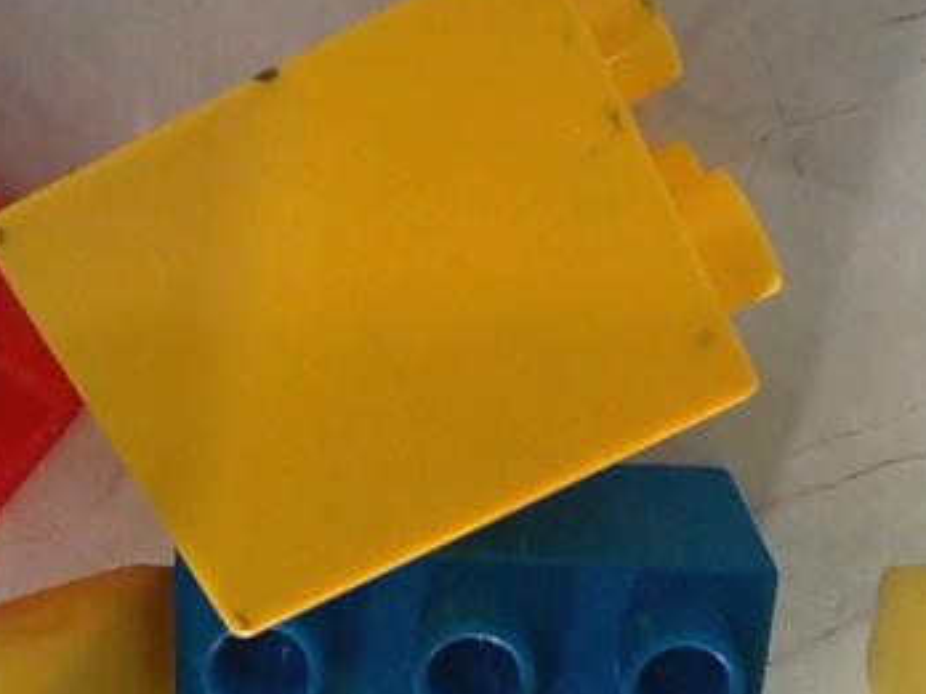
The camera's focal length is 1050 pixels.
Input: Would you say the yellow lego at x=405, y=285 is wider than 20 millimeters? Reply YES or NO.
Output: YES
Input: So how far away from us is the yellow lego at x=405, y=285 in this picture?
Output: It's roughly 63 millimeters from the lens.
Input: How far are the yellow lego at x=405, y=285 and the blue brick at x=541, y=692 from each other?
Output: Roughly 40 millimeters.
